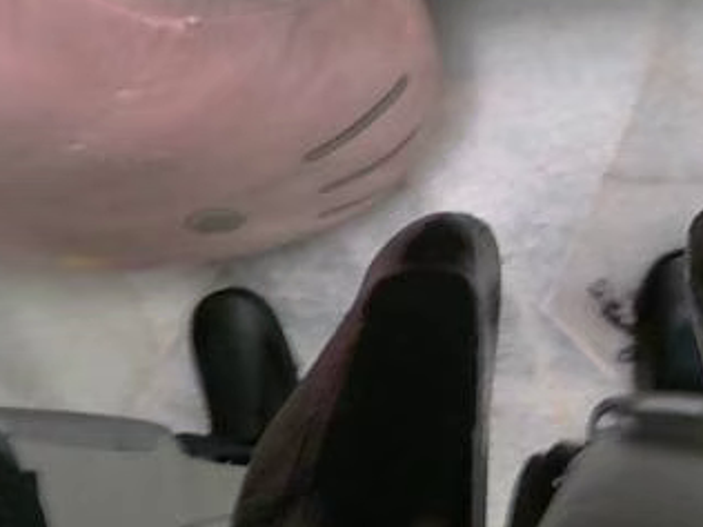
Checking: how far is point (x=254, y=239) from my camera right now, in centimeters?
58.6 centimeters
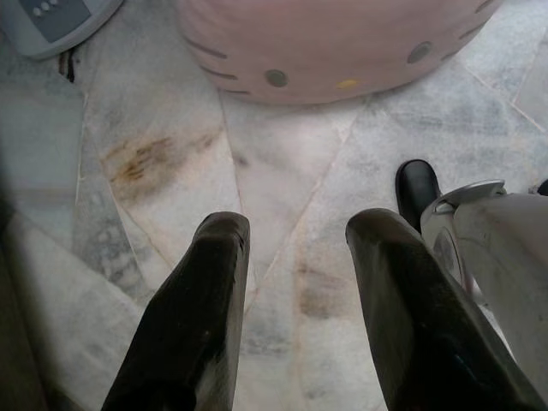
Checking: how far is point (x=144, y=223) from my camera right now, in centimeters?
67.0 centimeters
